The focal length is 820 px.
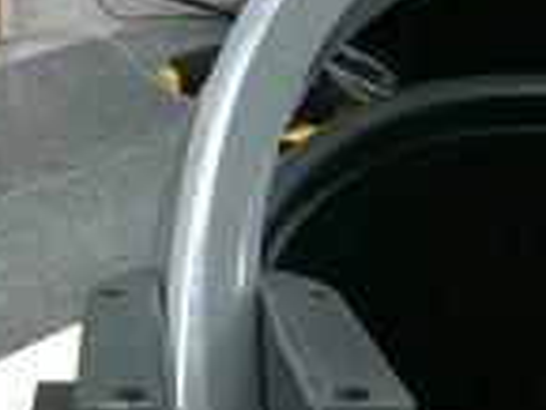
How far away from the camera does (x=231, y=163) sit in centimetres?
10.9

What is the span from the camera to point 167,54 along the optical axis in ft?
6.008

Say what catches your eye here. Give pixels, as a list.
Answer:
- grey ring [231,302]

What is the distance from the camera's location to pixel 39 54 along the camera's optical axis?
5.696 ft

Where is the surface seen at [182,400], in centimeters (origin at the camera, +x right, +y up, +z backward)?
(-1.0, -2.2, -8.8)

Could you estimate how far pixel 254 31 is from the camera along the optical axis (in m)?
0.126

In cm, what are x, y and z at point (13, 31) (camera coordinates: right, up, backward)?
(-57.3, 38.2, -177.4)

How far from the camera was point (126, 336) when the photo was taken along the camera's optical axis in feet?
0.286

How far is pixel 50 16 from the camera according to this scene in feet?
6.049

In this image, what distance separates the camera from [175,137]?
64.33 inches

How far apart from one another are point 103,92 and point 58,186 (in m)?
0.304

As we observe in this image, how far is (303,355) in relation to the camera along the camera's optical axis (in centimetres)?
8.5
